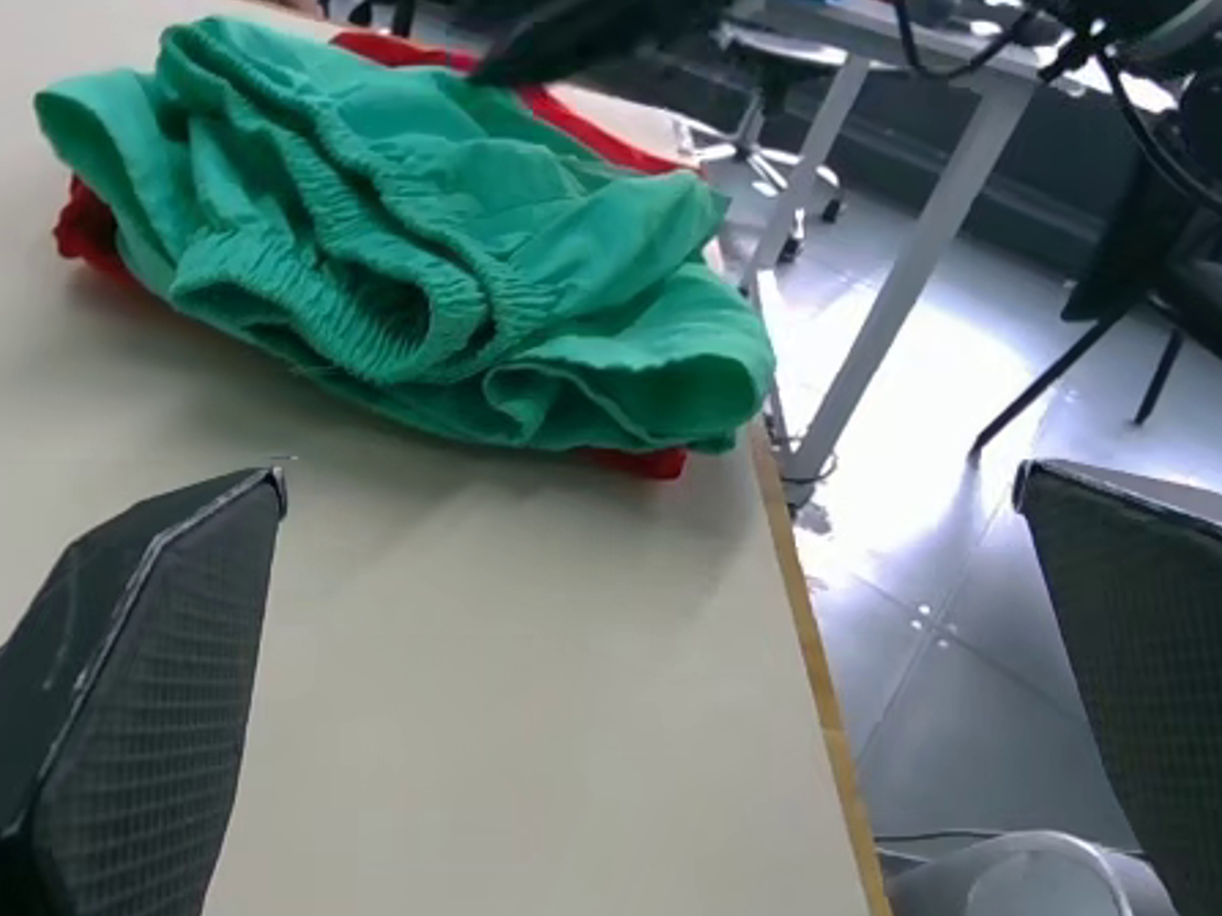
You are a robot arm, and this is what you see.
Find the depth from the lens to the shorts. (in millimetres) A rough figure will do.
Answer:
about 307mm
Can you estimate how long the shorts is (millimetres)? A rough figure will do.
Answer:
about 223mm
